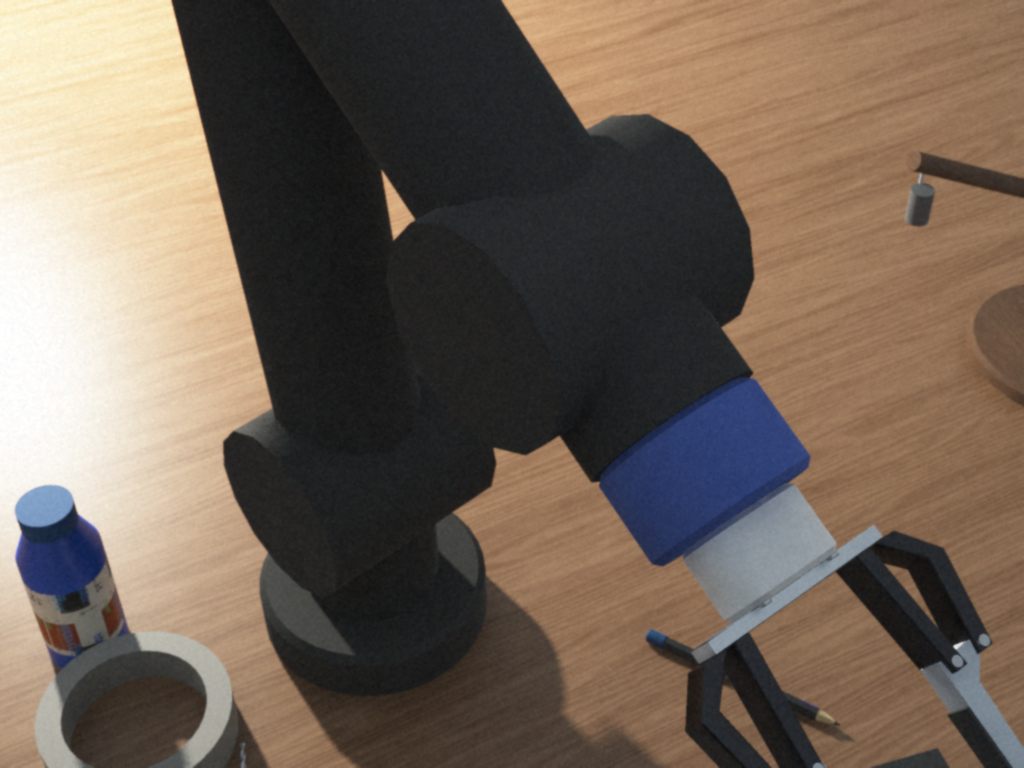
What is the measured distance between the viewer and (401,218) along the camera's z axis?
1.133 m

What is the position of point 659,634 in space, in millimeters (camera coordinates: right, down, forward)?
(83, 141, 824)

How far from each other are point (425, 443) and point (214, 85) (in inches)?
8.53

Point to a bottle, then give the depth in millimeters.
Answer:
(66,574), 768 millimeters

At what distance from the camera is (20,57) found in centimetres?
132.2

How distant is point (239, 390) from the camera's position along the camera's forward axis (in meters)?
0.990

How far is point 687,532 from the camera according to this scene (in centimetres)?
52.2

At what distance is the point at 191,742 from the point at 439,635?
140mm

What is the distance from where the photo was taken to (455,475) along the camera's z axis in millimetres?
751

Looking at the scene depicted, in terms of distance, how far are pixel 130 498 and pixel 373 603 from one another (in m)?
0.213

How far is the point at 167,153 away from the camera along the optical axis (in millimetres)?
1204

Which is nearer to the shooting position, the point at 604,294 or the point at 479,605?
the point at 604,294

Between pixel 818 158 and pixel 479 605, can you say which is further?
pixel 818 158

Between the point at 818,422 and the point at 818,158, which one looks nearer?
the point at 818,422

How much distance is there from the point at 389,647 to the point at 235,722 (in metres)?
0.091

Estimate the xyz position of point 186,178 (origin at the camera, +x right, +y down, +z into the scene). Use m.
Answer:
(-0.261, -0.165, 1.177)

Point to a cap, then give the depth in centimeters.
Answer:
(919, 204), 84.3 centimeters

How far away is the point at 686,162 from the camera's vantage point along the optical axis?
55.3cm

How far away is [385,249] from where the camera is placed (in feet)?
2.220
